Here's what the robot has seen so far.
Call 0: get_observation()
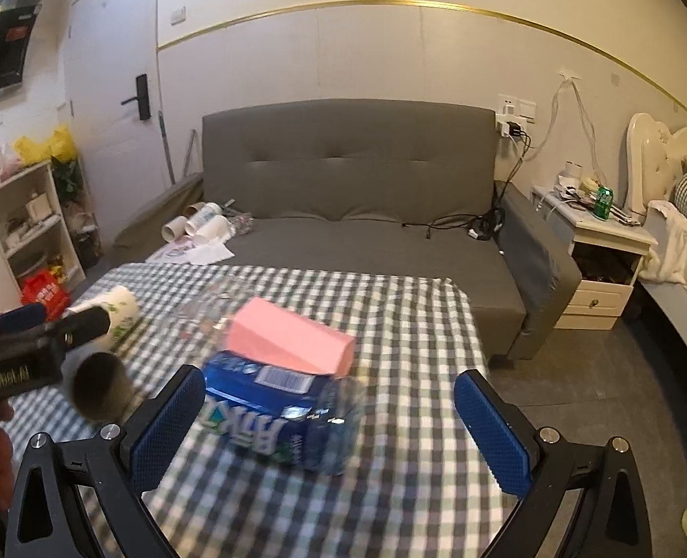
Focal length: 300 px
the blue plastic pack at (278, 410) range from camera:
16.1 cm
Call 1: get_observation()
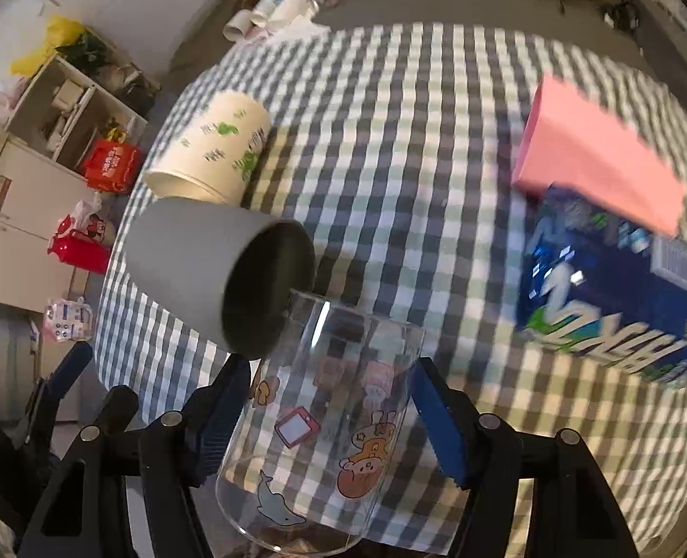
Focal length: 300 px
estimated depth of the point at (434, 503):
12.1 cm
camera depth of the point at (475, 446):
6.5 cm
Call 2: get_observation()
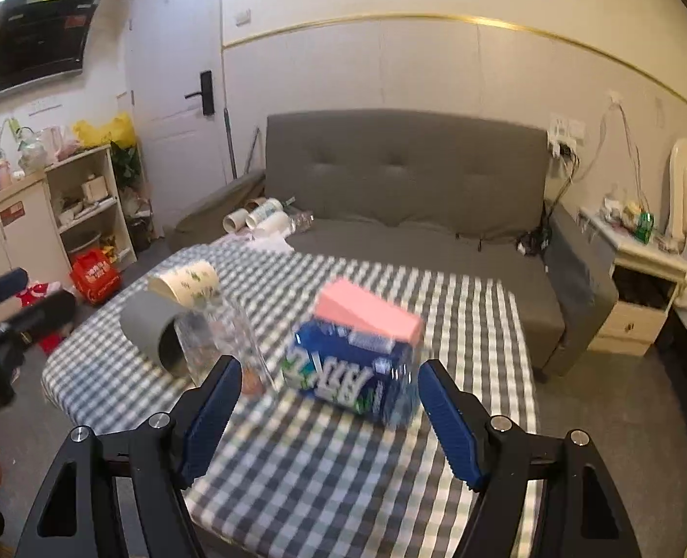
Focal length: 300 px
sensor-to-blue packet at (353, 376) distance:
20.6 cm
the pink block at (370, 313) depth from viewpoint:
27.2 cm
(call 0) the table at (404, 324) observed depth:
31.7 cm
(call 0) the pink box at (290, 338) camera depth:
22.9 cm
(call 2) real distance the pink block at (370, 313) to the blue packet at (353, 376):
7.8 cm
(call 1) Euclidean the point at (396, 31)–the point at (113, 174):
142.0 cm
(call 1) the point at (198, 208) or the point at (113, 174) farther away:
the point at (113, 174)
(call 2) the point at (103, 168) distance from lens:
134.0 cm
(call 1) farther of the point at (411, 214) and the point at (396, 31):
the point at (396, 31)
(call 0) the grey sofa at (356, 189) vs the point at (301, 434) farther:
the grey sofa at (356, 189)
